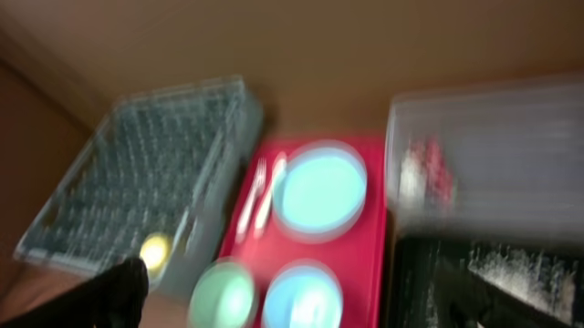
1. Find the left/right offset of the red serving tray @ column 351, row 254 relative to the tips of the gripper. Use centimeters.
right: 10.1 centimetres
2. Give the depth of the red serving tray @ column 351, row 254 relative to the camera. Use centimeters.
~48.6 centimetres
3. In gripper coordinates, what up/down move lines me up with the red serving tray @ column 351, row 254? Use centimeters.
down: 26.8 centimetres
